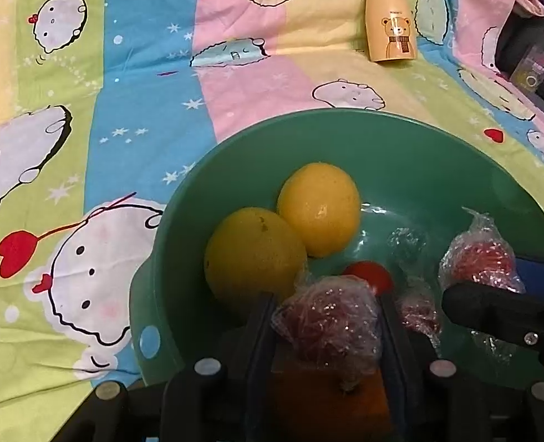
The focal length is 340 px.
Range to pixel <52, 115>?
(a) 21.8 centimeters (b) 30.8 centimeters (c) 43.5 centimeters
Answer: (b)
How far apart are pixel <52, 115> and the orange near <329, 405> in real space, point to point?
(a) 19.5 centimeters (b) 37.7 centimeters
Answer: (b)
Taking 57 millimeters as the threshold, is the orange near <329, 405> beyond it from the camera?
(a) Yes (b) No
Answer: (a)
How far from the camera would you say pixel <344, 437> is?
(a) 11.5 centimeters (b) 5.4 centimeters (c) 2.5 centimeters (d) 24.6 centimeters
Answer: (a)
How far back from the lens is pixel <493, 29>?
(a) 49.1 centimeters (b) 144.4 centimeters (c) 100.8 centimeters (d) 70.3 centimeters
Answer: (a)
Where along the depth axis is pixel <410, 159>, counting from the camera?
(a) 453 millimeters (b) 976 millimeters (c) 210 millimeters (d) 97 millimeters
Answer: (c)
